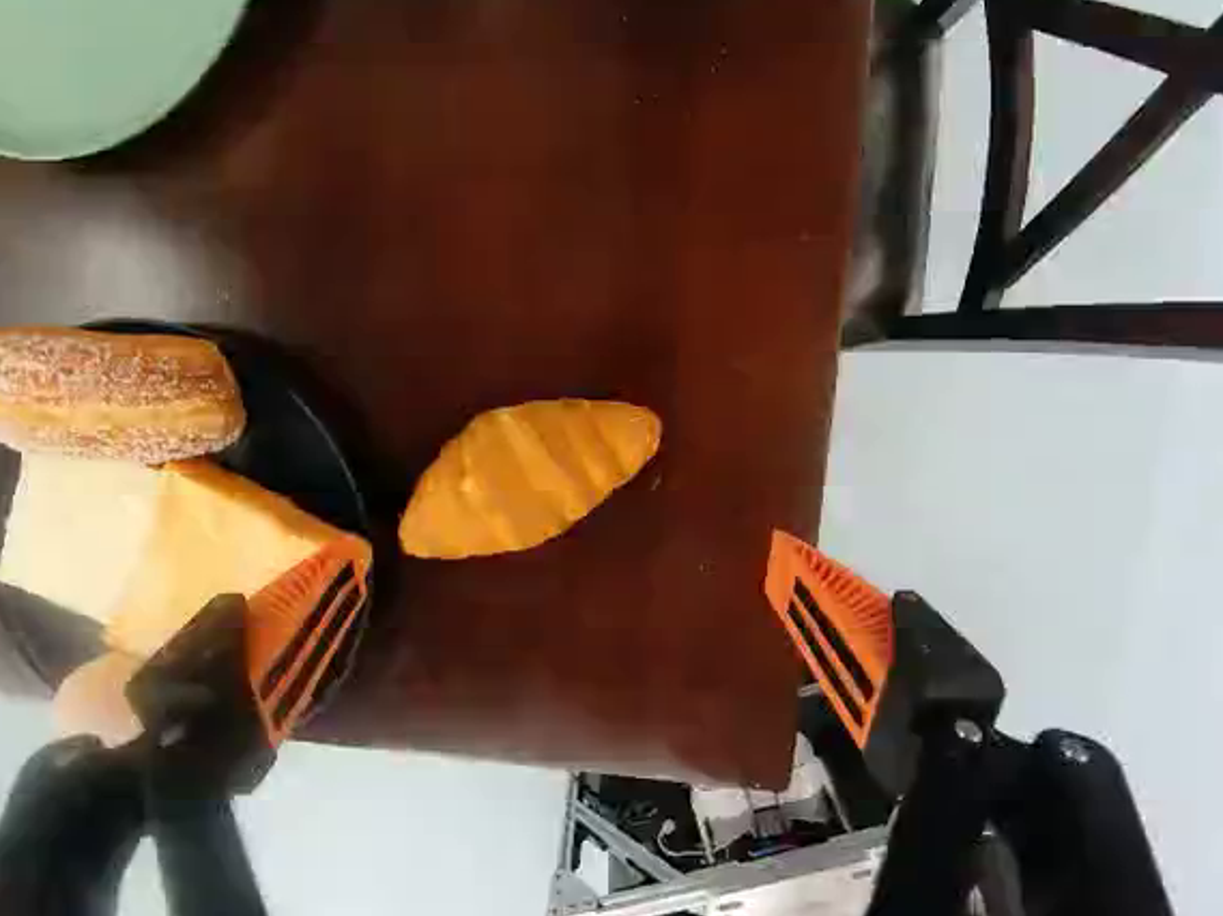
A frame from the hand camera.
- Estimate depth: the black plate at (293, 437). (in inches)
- 10.9 inches
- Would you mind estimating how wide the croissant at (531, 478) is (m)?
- 0.067 meters
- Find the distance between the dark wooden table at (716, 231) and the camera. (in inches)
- 9.7 inches
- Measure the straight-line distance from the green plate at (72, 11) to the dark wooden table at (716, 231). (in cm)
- 35.4 centimeters
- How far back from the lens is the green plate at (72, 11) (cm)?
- 25.6 centimeters
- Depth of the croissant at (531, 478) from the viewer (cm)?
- 23.3 centimeters
